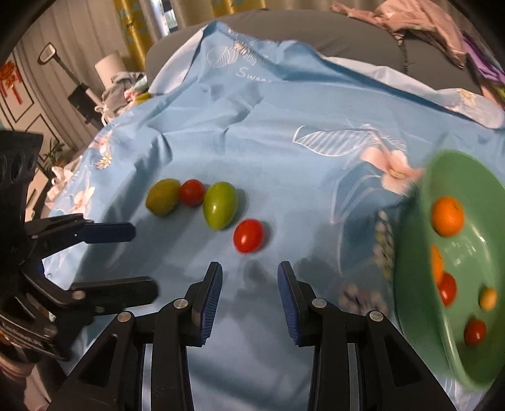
| the small red tomato seen at <249, 234> breadth | 2.5 centimetres |
| the green fruit seen at <221, 199> measured width | 3.1 centimetres |
| the yellow-green fruit seen at <162, 200> z-depth | 18.7 centimetres |
